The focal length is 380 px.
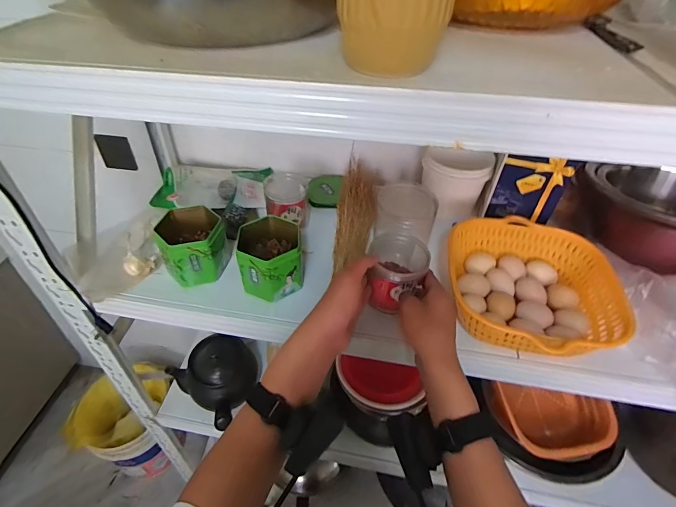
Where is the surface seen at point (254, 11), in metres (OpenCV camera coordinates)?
(-0.079, -0.228, 0.341)

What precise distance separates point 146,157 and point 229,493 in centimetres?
77.1

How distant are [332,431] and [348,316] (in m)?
0.547

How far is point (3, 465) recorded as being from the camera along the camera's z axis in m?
1.206

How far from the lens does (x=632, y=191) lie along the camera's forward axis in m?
0.640

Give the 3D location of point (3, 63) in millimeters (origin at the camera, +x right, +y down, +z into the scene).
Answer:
(-314, -178, 326)

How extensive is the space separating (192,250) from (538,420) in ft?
2.661

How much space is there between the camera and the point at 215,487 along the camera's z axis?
0.369 meters

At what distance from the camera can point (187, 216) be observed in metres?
0.607

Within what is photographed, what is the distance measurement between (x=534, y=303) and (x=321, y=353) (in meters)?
0.350

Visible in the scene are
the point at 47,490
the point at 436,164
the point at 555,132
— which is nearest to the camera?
the point at 555,132

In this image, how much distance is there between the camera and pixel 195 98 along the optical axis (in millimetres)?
323

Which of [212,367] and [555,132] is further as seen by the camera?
[212,367]

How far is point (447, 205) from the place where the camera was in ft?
2.490

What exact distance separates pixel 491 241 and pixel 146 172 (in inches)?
30.97

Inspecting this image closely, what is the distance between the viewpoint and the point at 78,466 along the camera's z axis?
1.288 meters

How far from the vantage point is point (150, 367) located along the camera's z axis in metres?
1.267

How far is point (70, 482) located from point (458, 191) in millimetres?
1545

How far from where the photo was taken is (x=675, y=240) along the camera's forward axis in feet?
1.868

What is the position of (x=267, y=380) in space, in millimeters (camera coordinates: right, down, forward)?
(-76, 134, 401)

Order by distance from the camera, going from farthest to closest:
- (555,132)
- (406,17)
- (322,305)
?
(322,305)
(555,132)
(406,17)

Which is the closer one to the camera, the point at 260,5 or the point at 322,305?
the point at 260,5

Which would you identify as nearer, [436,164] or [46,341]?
[436,164]
